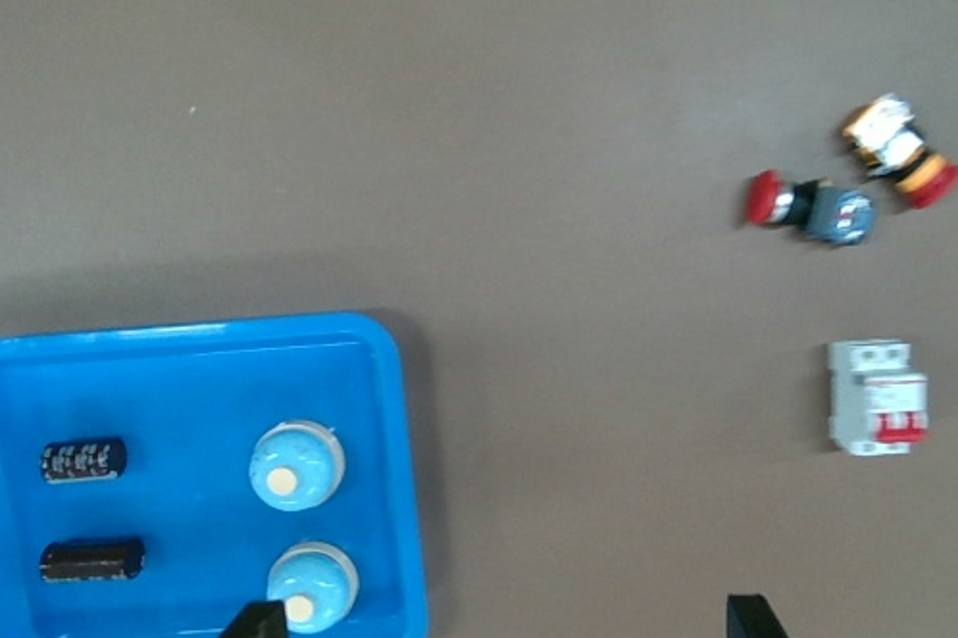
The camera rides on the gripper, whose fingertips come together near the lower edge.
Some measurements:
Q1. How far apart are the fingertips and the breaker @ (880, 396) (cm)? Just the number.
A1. 38.6

